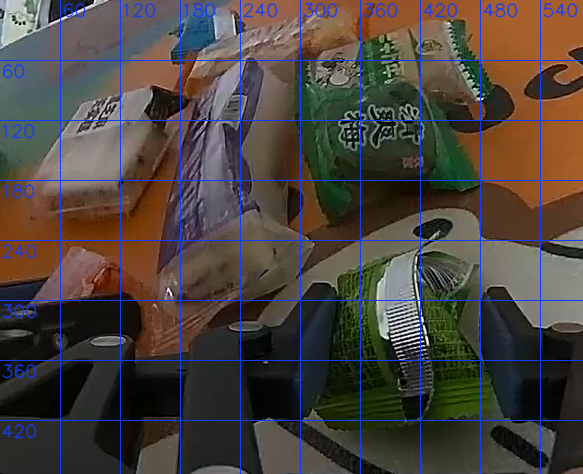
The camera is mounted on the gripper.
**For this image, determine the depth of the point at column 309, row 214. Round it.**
Roughly 9 inches

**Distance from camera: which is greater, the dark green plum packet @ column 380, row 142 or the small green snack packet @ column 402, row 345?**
The dark green plum packet

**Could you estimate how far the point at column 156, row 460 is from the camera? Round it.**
Roughly 7 inches

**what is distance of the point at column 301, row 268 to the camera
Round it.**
Roughly 8 inches

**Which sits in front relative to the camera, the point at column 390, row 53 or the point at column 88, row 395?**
The point at column 88, row 395

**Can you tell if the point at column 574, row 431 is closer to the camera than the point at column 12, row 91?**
Yes

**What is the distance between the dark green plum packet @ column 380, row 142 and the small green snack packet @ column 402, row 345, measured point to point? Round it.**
Roughly 4 inches

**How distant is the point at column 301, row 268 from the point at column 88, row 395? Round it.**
Roughly 5 inches

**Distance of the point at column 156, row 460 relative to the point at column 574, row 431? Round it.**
Roughly 5 inches

